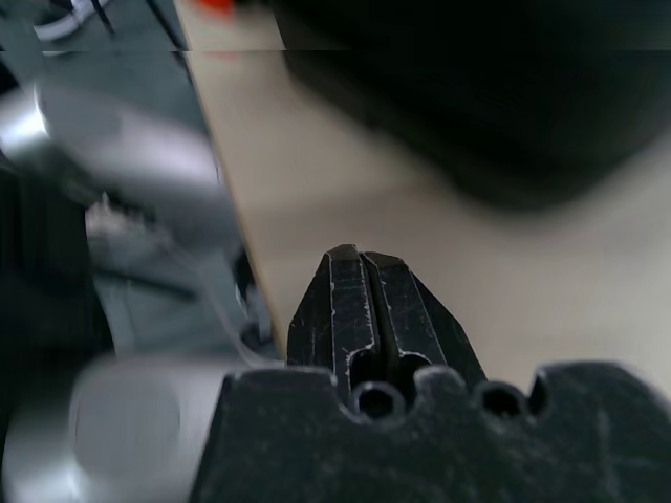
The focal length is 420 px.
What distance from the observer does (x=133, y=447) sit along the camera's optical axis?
0.691 feet

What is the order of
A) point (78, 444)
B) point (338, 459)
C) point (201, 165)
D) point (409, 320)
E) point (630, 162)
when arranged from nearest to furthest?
point (338, 459) < point (409, 320) < point (630, 162) < point (78, 444) < point (201, 165)

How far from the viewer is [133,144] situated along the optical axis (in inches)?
12.64

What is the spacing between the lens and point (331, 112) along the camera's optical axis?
210mm

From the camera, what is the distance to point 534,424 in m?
0.05

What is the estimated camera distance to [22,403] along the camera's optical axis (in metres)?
0.20

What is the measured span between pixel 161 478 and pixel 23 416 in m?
0.07

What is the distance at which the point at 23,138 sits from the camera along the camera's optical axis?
0.906 feet

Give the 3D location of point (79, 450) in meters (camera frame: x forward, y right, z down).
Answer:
(0.196, -0.120, 0.098)

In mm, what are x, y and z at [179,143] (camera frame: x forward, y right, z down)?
(349, -126, -87)

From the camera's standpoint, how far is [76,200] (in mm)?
289

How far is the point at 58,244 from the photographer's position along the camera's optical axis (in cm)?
23.7

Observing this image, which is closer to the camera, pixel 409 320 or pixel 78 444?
pixel 409 320

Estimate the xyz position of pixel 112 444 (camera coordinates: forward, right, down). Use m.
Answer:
(0.206, -0.109, 0.100)

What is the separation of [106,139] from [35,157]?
0.05m

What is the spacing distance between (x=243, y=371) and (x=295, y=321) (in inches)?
0.58

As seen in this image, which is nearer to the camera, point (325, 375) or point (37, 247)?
point (325, 375)

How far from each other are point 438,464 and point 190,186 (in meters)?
0.35

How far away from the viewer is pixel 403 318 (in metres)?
0.07

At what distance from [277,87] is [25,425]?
0.21 m

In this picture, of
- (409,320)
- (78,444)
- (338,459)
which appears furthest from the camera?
(78,444)

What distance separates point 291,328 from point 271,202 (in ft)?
0.40

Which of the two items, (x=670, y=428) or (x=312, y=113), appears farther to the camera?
(x=312, y=113)
